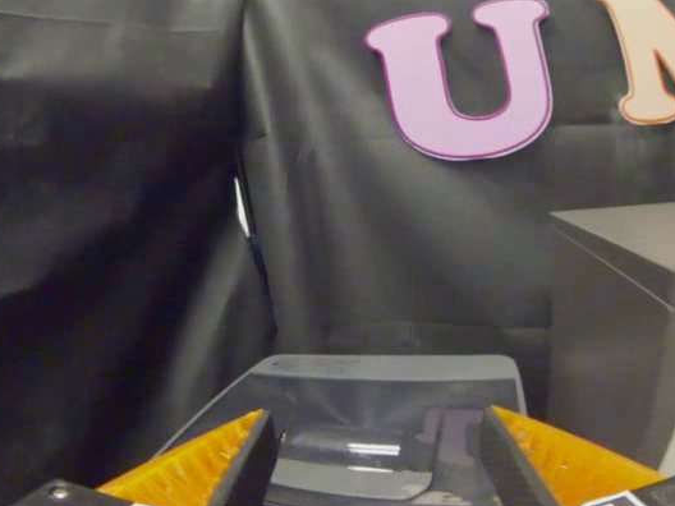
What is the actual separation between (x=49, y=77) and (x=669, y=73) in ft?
2.118

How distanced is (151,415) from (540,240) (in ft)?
1.655

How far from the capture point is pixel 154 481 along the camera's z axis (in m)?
0.092

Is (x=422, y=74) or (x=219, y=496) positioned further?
(x=422, y=74)

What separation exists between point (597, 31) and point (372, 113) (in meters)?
0.275

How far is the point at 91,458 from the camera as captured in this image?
35.7cm

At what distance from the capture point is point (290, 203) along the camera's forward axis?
492mm

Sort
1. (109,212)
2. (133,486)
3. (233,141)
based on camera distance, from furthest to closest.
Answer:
(233,141), (109,212), (133,486)

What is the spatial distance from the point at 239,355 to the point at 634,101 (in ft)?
1.845

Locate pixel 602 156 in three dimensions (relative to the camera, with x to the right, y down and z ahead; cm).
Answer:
(26.8, -11.4, 35.5)

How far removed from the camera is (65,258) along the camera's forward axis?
0.368 m

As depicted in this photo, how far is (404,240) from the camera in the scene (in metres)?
0.458

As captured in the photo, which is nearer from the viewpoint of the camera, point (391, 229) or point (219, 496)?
point (219, 496)

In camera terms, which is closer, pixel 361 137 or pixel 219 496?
pixel 219 496

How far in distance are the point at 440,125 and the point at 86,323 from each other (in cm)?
45.1

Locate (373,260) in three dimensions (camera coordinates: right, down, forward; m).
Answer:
(0.041, 0.009, 0.472)

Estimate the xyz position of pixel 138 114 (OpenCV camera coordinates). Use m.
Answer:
(-0.236, -0.182, 0.426)

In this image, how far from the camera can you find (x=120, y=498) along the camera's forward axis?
0.237ft

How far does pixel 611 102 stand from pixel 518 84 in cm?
10.2

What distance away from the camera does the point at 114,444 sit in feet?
1.271

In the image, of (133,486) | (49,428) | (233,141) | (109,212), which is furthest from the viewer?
(233,141)

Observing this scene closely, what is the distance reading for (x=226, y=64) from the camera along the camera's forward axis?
0.474 m

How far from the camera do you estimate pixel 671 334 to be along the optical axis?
14.5 centimetres
